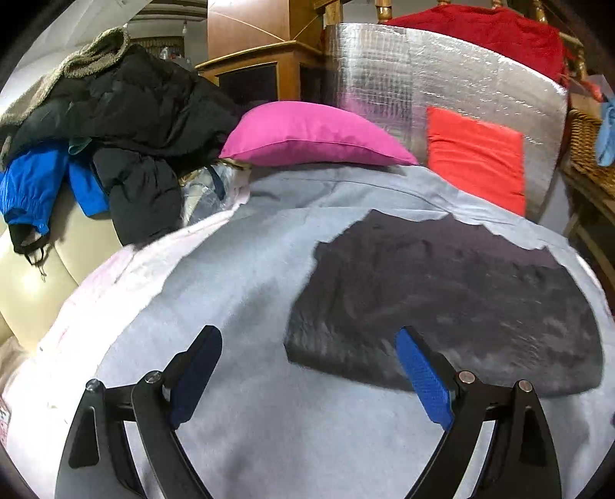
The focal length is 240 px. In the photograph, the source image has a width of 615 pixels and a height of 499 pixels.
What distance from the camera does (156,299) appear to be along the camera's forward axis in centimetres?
31.5

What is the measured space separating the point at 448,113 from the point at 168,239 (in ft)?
3.15

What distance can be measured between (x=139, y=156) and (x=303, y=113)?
0.34 meters

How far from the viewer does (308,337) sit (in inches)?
8.17

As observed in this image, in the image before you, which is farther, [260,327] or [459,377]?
[260,327]

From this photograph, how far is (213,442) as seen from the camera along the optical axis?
16.4cm

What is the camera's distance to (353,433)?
17.4 cm

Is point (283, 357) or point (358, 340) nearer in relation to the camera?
point (358, 340)

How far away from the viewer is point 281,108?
406mm

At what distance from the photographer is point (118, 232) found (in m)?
0.34

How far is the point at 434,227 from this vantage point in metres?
0.36

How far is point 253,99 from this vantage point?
2.302 ft

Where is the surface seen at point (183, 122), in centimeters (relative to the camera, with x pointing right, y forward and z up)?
(-26.6, 40.0, 30.7)

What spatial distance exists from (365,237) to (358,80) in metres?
0.78

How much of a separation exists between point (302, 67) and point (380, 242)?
737 mm

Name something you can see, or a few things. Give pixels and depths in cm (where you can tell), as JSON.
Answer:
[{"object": "red pillow", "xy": [477, 161], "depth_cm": 57.8}, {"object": "dark grey garment", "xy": [454, 303], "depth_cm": 21.7}, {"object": "pink pillow", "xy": [311, 134], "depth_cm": 40.5}, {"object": "silver foil panel", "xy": [423, 73]}, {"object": "light grey bed cover", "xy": [238, 291], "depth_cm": 31.1}]

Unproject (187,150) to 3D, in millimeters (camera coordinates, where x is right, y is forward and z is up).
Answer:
(-260, 434, 249)

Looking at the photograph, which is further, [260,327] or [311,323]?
[260,327]
